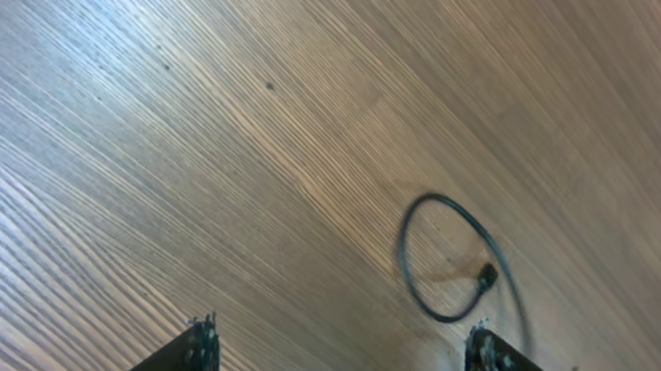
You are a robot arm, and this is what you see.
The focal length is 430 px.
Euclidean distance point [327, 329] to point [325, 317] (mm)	10
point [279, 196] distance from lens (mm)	327
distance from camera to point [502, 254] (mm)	385
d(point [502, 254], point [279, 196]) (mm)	210
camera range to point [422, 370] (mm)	372
